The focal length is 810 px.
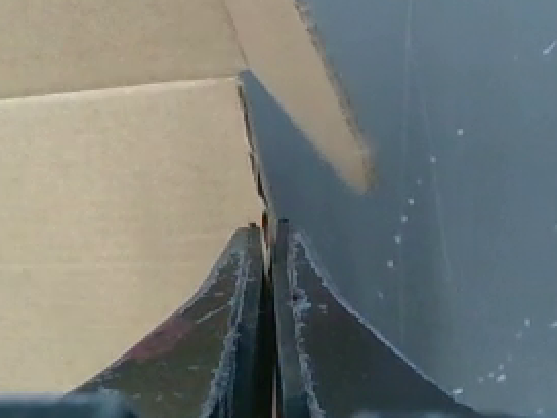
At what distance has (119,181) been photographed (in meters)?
0.18

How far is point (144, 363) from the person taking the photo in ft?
0.29

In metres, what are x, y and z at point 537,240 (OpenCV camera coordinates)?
(0.102, 0.012, 0.317)

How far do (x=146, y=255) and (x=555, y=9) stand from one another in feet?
0.77

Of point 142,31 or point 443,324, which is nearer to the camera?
point 142,31

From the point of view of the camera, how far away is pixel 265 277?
121mm

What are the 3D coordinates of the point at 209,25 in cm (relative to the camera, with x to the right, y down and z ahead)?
(-1.3, -3.6, 15.4)

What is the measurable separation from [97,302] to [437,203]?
179 millimetres

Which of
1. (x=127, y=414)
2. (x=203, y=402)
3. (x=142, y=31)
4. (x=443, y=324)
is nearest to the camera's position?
(x=127, y=414)

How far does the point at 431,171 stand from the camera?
13.41 inches

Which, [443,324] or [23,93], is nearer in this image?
[23,93]

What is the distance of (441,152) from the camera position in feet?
1.12

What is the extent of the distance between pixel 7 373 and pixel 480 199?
0.20 m

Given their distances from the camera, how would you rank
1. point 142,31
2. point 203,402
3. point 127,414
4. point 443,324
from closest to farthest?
point 127,414
point 203,402
point 142,31
point 443,324

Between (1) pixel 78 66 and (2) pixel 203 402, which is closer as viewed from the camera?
(2) pixel 203 402

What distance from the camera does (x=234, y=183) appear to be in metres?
0.17

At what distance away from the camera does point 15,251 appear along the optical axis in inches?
7.71

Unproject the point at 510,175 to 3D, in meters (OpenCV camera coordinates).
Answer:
(0.095, -0.014, 0.328)

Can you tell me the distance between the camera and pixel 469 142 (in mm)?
338

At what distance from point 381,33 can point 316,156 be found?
0.07 metres

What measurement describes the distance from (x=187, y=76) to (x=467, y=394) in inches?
7.92

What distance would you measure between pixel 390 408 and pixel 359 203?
27.5 centimetres

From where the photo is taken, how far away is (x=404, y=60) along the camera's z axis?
1.175 ft
